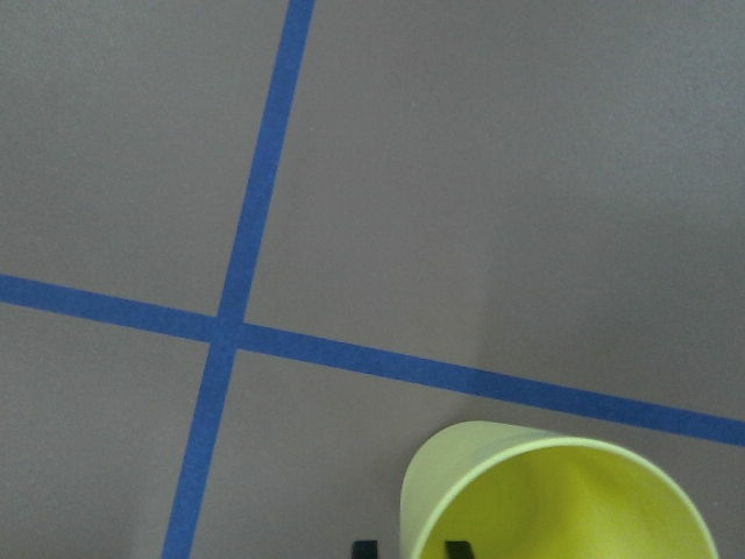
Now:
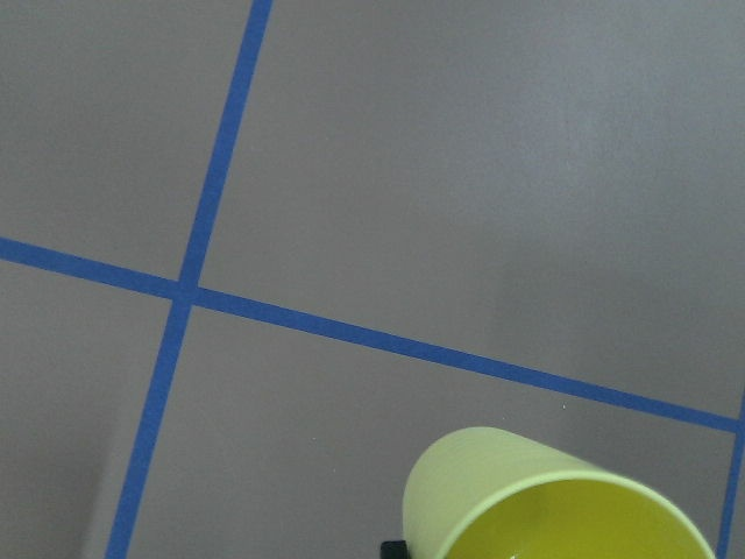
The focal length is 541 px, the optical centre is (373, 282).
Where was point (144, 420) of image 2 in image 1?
[178, 511]
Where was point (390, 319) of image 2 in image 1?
[516, 359]
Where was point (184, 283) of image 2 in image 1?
[225, 319]
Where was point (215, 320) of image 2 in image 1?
[268, 369]
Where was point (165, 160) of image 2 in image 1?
[197, 159]
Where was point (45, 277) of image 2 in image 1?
[53, 320]
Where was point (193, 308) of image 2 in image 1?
[238, 352]
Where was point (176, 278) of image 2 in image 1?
[214, 313]
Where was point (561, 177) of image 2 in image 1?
out of view
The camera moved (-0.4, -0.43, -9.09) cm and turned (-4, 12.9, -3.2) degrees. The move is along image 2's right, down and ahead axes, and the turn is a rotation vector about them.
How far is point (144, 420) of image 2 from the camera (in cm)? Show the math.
In image 1: (178, 511)
Lens distortion: small
With the camera's turn undone = (178, 511) rotated by (4, -12.9, 3.2) degrees = (20, 476)
Disparity in x = 20 − 144 = -124 px
Pixels from centre = 20 − 373 = -353 px
Depth = (focal length × move right − pixels from centre × move ahead) / disparity = (541 × (-0.4) − (-353) × (-9.09)) / (-124) = (-216.4 − 3208.77) / (-124) = -3425.17 / (-124) = 27.6 cm
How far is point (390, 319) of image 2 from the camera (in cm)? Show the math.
In image 1: (516, 359)
Lens distortion: small
With the camera's turn undone = (516, 359) rotated by (4, -12.9, 3.2) degrees = (387, 323)
Disparity in y = 323 − 319 = 4 px, too small to triangulate
Depth ≈ 31.5 cm
